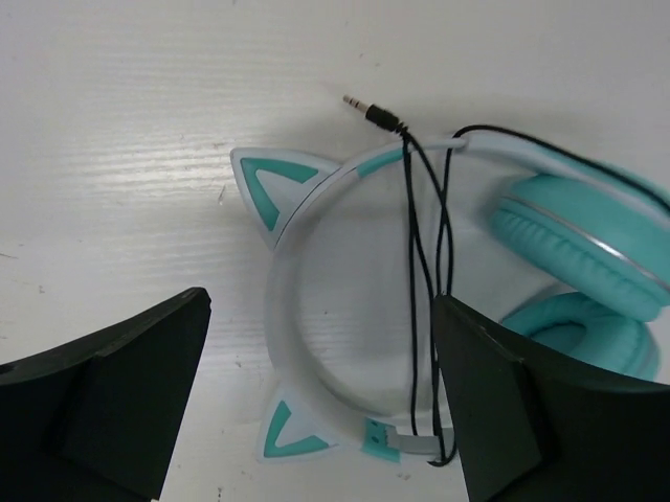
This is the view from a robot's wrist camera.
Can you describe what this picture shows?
A pair of white and teal cat-ear headphones with a black cable wrapped around the band lies on a pale surface, with two black gripper fingers reaching in from the bottom of the view.

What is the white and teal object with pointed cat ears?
A pair of headphones

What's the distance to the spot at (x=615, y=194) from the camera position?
17.3 centimeters

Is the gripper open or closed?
The gripper is open, with a wide gap between its two black fingers.

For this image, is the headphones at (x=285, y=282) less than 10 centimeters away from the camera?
No

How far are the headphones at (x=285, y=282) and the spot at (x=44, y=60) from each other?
16.1 centimeters

